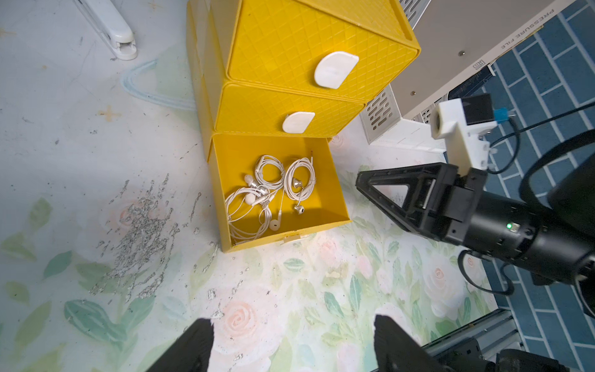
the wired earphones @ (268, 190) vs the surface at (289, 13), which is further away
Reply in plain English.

The wired earphones @ (268, 190) is deeper.

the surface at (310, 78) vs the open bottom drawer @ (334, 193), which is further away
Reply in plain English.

The open bottom drawer @ (334, 193) is deeper.

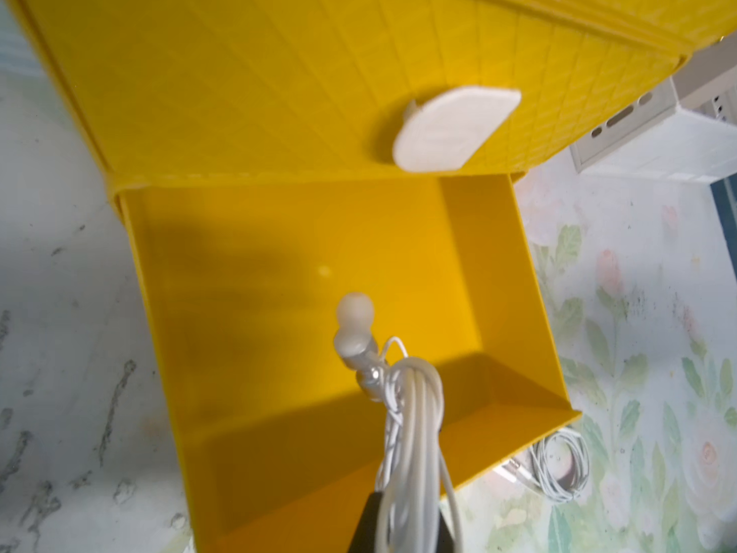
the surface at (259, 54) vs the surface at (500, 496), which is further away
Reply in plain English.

The surface at (500, 496) is deeper.

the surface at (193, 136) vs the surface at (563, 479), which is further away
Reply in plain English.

The surface at (563, 479) is deeper.

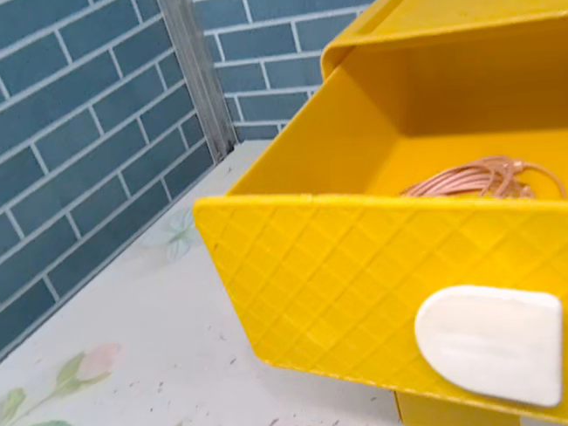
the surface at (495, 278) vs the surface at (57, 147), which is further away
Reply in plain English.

The surface at (57, 147) is deeper.

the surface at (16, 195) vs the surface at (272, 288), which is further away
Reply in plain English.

The surface at (16, 195) is deeper.

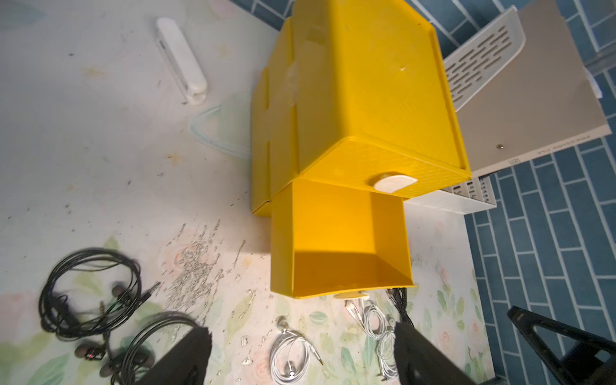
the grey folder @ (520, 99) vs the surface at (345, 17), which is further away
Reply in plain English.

The grey folder @ (520, 99) is deeper.

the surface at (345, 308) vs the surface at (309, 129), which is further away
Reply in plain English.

The surface at (345, 308) is deeper.

